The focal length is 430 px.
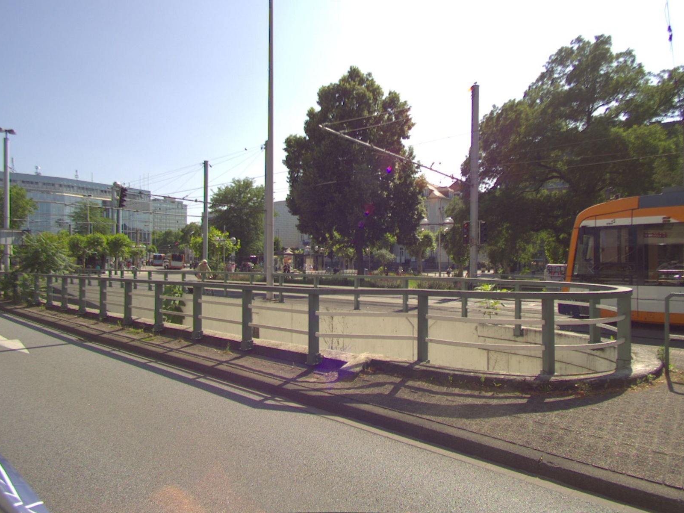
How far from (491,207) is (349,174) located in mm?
12893

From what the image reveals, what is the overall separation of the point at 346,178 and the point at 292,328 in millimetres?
17516

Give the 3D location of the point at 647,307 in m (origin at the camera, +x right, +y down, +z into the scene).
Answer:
(7.32, 1.19, 10.30)

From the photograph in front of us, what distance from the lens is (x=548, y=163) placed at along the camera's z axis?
3505 centimetres

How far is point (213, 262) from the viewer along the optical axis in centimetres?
4163

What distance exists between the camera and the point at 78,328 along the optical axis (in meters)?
10.2

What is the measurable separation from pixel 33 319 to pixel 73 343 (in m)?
4.35

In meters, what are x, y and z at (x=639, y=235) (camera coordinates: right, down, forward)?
(7.20, -0.49, 10.41)

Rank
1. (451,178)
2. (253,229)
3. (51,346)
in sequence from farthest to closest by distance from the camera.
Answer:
(253,229) → (451,178) → (51,346)

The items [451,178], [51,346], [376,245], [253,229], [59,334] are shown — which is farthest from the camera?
[253,229]

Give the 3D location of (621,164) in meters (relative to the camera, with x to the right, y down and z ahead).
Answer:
(17.66, -5.67, 27.11)

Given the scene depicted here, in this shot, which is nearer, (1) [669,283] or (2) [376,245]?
(1) [669,283]

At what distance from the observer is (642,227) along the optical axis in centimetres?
1037

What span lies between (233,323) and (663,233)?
12166mm

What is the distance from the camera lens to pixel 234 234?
6966 cm

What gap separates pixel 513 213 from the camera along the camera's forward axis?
33.2m

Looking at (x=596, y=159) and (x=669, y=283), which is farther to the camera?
(x=596, y=159)

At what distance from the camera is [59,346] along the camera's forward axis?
8.63 m

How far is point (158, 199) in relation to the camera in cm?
2443

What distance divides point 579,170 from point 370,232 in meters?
14.8

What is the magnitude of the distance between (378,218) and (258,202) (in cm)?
4394

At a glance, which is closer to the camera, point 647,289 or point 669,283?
point 647,289

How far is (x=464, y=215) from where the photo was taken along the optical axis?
37569 mm
